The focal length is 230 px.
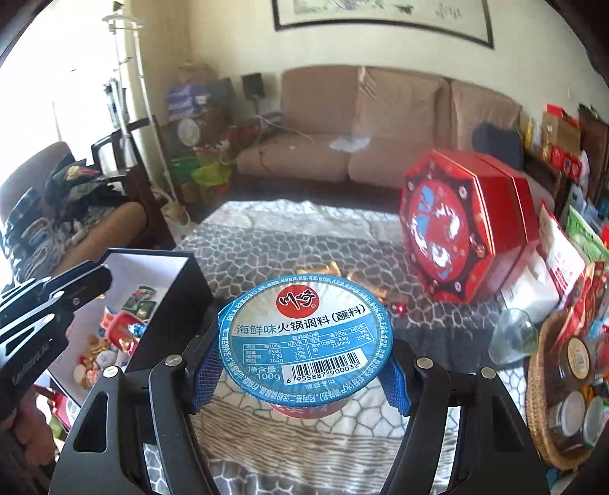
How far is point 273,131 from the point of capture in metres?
1.485

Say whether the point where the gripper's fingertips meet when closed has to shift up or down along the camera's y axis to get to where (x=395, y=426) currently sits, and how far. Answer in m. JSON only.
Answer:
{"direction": "down", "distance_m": 0.206}

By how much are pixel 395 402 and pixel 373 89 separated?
1.564 meters

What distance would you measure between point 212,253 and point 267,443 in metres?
0.456

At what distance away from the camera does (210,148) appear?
1376 mm

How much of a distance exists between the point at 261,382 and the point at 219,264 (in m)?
0.492

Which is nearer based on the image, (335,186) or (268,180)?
(335,186)

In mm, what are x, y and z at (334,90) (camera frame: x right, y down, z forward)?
(230, -1067, 1260)

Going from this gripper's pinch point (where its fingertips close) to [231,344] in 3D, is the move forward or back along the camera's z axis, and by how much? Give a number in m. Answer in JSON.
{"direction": "back", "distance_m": 0.041}

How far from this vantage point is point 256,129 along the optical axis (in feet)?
4.211

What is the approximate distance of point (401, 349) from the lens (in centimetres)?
8.4

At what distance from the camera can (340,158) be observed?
107.1 centimetres

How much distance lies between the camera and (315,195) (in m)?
1.188

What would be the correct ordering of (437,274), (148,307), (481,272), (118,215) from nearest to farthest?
(481,272) → (437,274) → (148,307) → (118,215)

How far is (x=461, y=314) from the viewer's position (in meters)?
0.361

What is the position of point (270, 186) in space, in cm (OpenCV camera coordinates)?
(-16.0, -36.1, 124.5)

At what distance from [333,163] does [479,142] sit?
97.3cm

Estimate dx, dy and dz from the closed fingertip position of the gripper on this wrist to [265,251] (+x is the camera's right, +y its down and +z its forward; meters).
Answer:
(-0.082, -0.038, 0.425)

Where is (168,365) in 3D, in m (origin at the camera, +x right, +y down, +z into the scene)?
(-0.049, 0.042, 0.070)

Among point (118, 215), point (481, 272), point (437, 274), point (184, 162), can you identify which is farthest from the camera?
point (184, 162)

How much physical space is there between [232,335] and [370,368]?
0.058 meters

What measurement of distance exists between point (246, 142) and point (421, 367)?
140.4 centimetres

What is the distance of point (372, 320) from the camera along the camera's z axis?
0.095 m

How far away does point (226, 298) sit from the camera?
1.486 ft

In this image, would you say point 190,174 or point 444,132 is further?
point 190,174

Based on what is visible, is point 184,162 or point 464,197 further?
point 184,162

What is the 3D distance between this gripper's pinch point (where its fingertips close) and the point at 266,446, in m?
0.257
